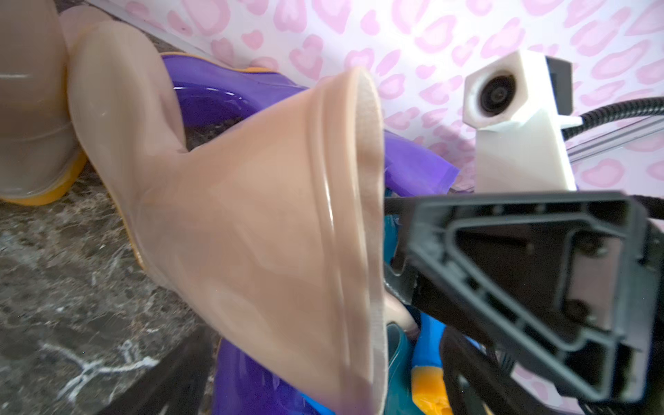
Q: farther from camera: the spot at (402, 177) or the spot at (463, 317)?
A: spot at (402, 177)
Q: farther from camera: the spot at (551, 337) or the spot at (489, 71)?
A: spot at (489, 71)
Q: farther from camera: the spot at (97, 182) or the spot at (594, 361)?
A: spot at (97, 182)
Q: Determine the distance from the spot at (551, 337) to the spot at (520, 208). In centimeters, please. Round it. Just the number.
A: 4
